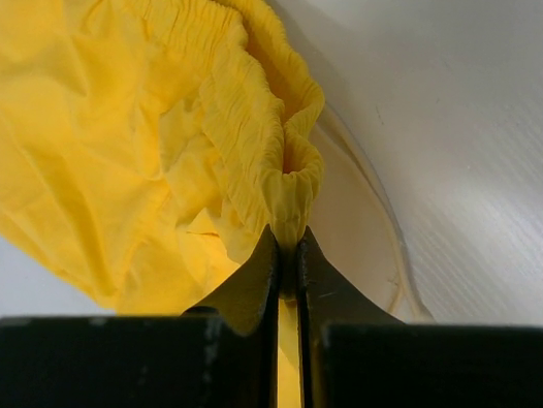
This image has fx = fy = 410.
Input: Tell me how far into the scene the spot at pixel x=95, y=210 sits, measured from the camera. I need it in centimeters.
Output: 36.5 cm.
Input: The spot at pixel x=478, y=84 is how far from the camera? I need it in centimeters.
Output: 19.9 cm.
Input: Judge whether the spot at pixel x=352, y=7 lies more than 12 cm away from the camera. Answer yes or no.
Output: Yes.
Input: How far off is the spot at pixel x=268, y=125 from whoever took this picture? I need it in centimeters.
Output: 18.4 cm.
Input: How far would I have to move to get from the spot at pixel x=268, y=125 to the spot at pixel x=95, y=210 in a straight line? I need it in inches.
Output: 9.7 in.
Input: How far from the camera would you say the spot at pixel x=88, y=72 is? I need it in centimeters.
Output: 30.4 cm.
